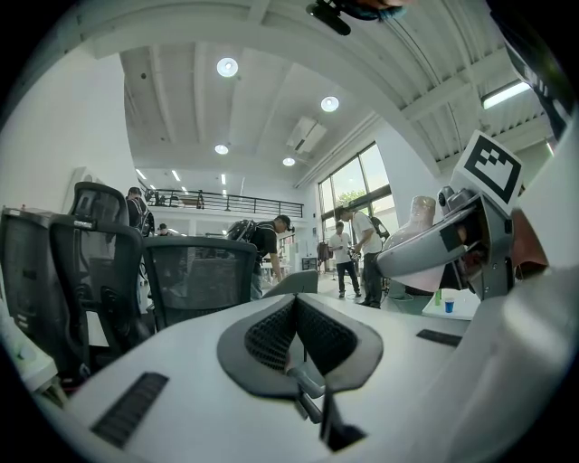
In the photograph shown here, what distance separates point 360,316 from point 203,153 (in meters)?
5.38

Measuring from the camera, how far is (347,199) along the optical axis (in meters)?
4.06

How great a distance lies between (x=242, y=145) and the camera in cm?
400.5

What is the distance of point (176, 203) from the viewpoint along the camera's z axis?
12.298 feet

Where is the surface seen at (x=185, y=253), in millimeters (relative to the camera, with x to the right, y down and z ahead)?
(-382, 95, 432)

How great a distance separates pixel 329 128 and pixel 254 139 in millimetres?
2344

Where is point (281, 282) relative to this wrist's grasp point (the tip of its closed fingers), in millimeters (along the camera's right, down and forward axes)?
(-46, 232, 573)

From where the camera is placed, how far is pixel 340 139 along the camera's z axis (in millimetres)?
3335

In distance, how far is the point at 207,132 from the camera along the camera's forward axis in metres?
3.31

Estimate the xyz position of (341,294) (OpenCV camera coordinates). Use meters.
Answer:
(0.956, 1.212, 2.260)

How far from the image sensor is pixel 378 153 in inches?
117.95

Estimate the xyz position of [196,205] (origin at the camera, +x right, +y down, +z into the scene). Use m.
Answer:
(-3.059, -0.745, 4.001)

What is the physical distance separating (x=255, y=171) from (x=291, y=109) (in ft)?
7.97

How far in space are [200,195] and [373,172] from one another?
535.1 cm

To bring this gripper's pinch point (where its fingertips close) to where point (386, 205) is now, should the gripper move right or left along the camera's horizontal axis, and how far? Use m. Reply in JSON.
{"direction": "right", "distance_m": 2.454}

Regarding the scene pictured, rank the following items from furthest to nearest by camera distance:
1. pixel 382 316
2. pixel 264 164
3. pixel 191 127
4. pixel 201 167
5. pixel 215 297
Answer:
1. pixel 264 164
2. pixel 201 167
3. pixel 191 127
4. pixel 215 297
5. pixel 382 316

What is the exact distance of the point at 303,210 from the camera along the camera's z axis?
5.59 meters

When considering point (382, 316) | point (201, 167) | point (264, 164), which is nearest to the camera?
point (382, 316)

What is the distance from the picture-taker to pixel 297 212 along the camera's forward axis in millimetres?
5507

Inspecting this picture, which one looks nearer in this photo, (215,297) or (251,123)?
(215,297)

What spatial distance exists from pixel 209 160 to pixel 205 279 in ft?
15.96

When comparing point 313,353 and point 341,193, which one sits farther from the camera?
point 341,193

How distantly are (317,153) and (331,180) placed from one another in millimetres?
1076

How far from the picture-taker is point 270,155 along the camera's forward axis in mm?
4522

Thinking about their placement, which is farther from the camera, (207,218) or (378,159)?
(207,218)

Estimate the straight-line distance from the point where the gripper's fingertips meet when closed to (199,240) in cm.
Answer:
46.3

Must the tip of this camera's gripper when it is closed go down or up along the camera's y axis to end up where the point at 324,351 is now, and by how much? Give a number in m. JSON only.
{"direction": "down", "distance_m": 0.025}
